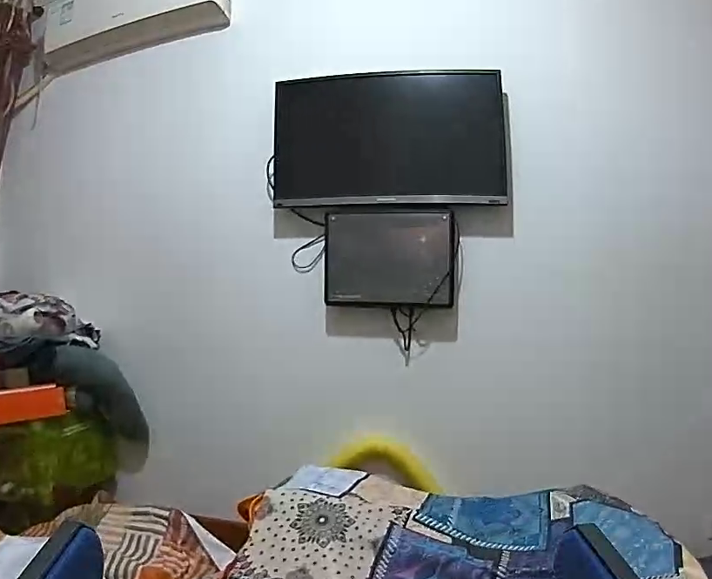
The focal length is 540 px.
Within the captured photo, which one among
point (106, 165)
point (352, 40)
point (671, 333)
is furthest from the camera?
point (106, 165)

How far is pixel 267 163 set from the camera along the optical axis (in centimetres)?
178.5

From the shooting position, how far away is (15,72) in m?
1.986

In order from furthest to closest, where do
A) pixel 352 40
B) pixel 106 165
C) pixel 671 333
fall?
pixel 106 165 → pixel 352 40 → pixel 671 333

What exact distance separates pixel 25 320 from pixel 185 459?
30.60 inches

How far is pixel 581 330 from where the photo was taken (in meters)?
1.562

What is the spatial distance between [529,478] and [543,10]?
1.571 meters

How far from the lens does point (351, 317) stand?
67.46 inches

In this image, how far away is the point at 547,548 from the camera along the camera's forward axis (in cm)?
82.3

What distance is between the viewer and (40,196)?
1.998 meters

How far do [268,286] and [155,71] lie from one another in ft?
3.278

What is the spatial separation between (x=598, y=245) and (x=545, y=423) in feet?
1.900

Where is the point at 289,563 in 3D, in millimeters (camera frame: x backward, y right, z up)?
(-763, -102, -428)

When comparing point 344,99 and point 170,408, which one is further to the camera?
point 170,408

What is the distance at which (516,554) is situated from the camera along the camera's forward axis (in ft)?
2.719

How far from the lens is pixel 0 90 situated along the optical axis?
1.917 metres

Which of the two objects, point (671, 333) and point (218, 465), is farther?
point (218, 465)

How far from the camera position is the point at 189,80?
6.106 ft

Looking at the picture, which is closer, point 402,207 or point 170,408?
point 402,207

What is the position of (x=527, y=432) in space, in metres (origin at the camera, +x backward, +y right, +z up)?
(-1.591, 0.543, -0.432)

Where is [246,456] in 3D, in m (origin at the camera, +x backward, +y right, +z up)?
(-1.778, -0.379, -0.575)

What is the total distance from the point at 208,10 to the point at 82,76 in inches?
26.53

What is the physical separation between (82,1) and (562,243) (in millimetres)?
2085
